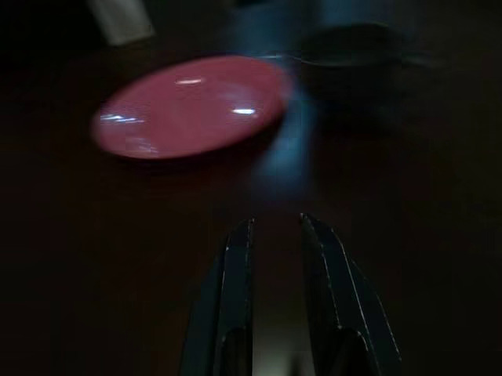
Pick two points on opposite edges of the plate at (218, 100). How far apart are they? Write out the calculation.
Physical span ≈ 21.1 cm
Edge pixels: (93, 136), (289, 81)
Apparent span = √((289 - 93)² + (136 - 81)²) = 204 px
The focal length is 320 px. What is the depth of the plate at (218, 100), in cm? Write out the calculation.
Distance from the camera = focal length · physical span / apparent span = 320 · 21.1 / 204 = 33.1 cm
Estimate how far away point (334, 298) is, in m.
0.07
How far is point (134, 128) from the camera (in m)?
0.33
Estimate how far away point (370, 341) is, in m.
0.06
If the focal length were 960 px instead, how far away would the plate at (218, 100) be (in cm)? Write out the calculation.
Distance from the camera = focal length · physical span / apparent span = 960 · 21.1 / 204 = 99.3 cm
